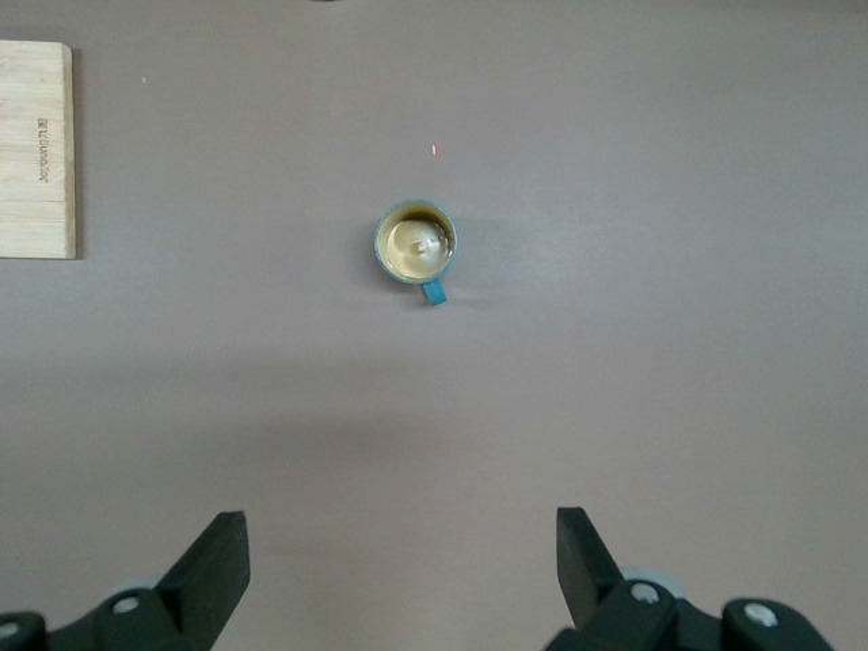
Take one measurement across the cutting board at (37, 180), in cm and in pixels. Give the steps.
Real size ≈ 23.5 cm
Endpoints: (37, 42), (37, 257)
Apparent size = 257 − 42 = 215 px
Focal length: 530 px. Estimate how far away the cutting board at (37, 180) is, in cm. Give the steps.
Distance from the camera = focal length × real size ÷ apparent size = 530 × 23.5 ÷ 215 = 57.9 cm
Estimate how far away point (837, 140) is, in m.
0.600
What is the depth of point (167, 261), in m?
0.608
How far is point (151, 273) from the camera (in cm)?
61.0
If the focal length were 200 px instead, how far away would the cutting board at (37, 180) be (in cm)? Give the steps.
Distance from the camera = focal length × real size ÷ apparent size = 200 × 23.5 ÷ 215 = 21.9 cm
